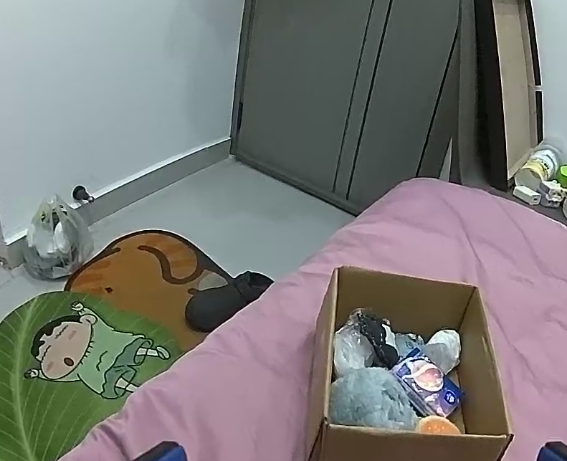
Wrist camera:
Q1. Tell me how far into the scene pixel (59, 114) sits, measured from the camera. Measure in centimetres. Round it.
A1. roughly 131 cm

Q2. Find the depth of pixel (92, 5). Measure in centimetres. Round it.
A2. roughly 124 cm

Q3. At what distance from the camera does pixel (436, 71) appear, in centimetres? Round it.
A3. roughly 139 cm

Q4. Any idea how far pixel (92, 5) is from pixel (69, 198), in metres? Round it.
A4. roughly 0.54 m

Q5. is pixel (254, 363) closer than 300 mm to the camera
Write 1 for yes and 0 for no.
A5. 0

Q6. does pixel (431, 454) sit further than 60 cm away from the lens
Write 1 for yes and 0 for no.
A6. 0

